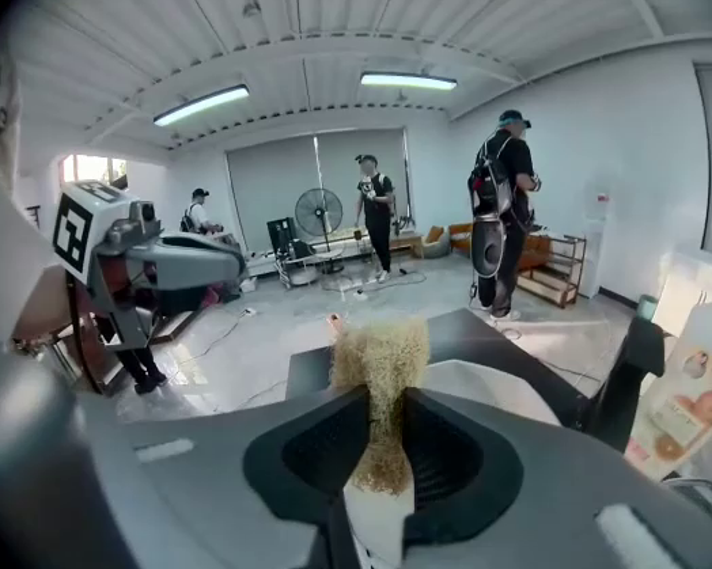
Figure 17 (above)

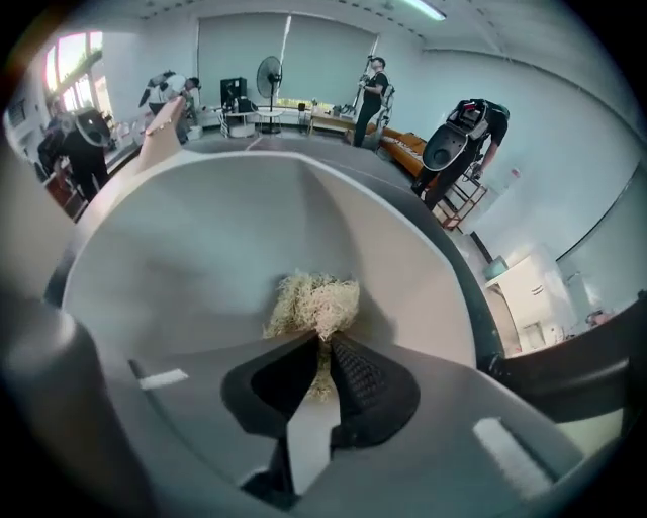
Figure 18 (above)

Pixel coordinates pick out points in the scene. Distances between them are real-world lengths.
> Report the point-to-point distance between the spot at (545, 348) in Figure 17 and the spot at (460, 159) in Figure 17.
3.7 m.
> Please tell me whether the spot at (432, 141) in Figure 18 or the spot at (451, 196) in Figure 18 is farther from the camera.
The spot at (451, 196) in Figure 18.
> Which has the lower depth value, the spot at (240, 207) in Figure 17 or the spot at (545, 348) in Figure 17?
The spot at (545, 348) in Figure 17.
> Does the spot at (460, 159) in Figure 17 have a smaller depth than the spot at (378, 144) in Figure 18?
No.
